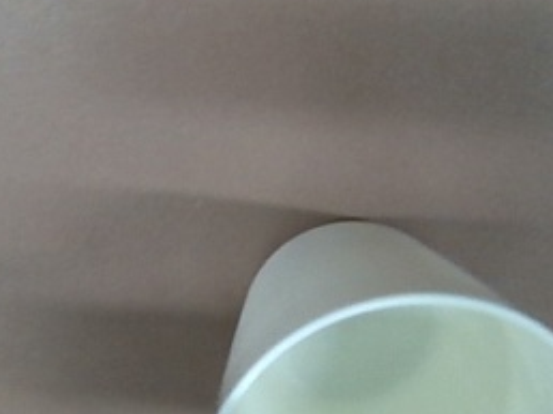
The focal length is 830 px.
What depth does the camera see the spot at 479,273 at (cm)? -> I'd estimate 23.1 cm.
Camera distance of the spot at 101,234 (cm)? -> Depth: 22.1 cm.
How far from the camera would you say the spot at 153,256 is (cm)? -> Maybe 22.3 cm.
